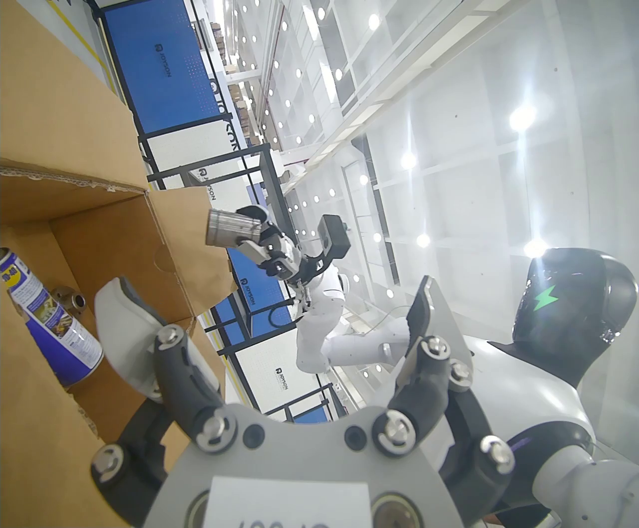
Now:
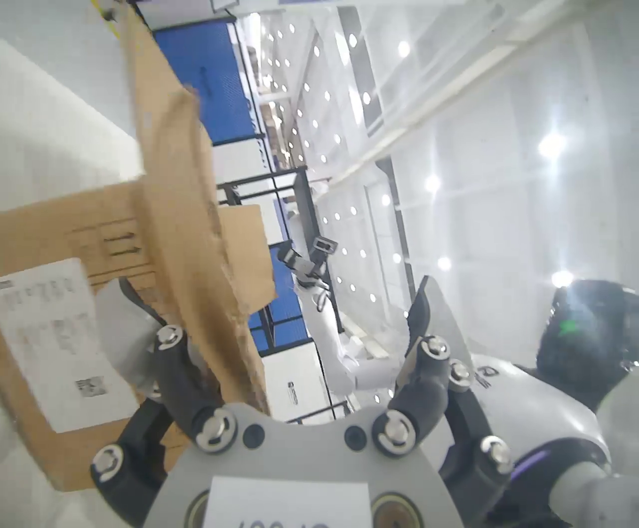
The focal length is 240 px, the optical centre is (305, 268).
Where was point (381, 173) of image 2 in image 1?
[357, 153]
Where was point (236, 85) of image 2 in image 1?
[198, 64]
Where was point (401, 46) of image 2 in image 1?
[371, 20]
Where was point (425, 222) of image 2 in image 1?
[403, 200]
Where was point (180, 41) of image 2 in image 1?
[131, 19]
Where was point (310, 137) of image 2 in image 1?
[283, 117]
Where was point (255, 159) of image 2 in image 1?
[223, 142]
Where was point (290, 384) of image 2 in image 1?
[278, 370]
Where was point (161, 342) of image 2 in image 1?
on the gripper
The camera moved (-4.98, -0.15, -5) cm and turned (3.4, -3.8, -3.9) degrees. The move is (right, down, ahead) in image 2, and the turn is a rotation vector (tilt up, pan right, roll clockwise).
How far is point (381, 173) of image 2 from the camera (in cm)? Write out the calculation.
Match in image 1: (357, 153)
Lens distortion: small
Without the rotation = (357, 153) rotated by (-3.4, 3.8, 3.9) degrees = (380, 172)
Parallax in x = 380 − 381 = -1 px, too small to triangulate
Depth by eye ≈ 613.8 cm
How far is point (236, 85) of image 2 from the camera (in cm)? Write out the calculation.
Match in image 1: (198, 64)
Lens distortion: too large to triangulate
Depth by eye ≈ 275.0 cm
